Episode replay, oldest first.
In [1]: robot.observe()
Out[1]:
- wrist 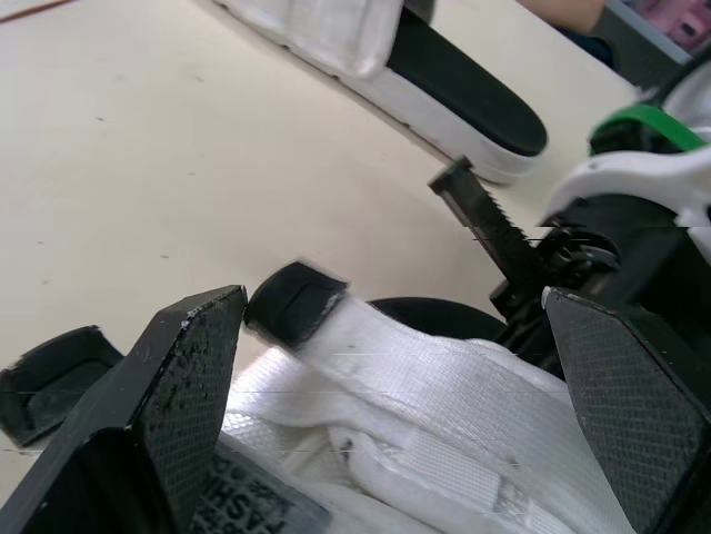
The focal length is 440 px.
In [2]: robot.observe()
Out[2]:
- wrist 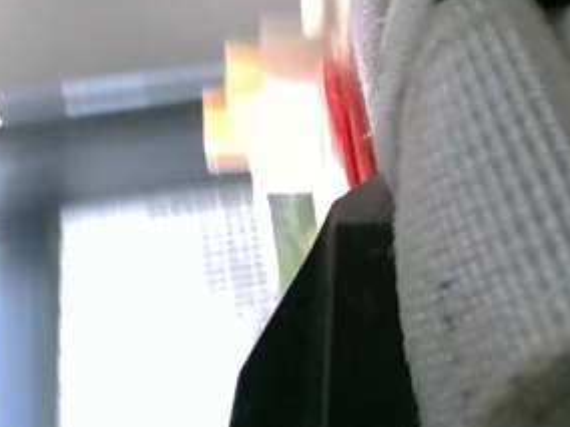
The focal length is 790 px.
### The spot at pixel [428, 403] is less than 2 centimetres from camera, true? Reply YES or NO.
NO

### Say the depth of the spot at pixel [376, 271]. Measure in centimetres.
6.7

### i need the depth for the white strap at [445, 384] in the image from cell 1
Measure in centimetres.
10.2

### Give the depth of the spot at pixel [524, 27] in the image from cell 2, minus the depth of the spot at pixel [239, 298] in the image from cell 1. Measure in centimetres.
-4.1

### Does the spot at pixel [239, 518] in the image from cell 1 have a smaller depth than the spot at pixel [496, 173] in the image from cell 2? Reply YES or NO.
NO

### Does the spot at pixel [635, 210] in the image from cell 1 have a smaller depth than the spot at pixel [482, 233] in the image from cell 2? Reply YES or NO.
NO

